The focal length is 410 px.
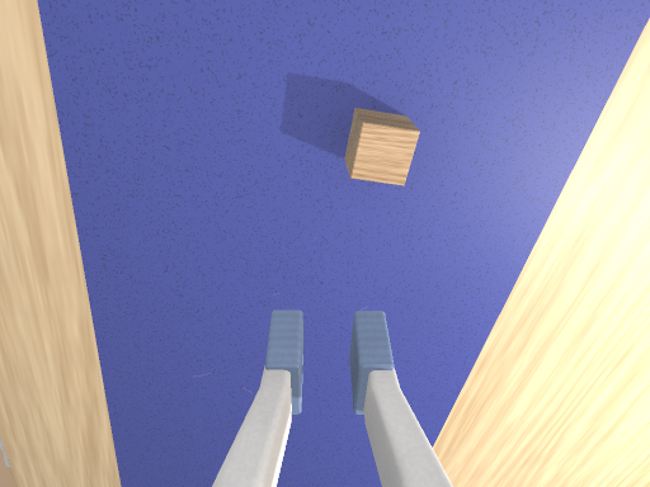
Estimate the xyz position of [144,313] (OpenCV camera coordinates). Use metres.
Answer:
(-0.120, 0.047, 0.272)

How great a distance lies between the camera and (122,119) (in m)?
0.21

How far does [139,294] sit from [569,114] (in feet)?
0.90

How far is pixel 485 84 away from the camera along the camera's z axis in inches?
8.19

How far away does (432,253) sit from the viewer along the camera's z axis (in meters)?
0.26

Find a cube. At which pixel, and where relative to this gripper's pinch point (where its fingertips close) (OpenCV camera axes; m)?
(380,146), offset (0.025, -0.069, 0.088)

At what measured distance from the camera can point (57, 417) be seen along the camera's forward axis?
32.2cm

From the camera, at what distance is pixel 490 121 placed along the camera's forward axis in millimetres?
218

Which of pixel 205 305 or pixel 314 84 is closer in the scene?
pixel 314 84

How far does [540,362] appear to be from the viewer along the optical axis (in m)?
0.32

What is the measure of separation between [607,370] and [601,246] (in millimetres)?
132

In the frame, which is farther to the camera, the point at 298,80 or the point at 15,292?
the point at 15,292

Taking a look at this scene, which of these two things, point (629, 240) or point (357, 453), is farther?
point (357, 453)

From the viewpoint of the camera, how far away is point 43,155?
8.39 inches

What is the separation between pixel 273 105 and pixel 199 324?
0.16 meters

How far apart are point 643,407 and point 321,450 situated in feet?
0.95

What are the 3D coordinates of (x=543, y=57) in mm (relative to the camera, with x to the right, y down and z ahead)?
(108, -92, 203)

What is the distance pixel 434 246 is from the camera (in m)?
0.26
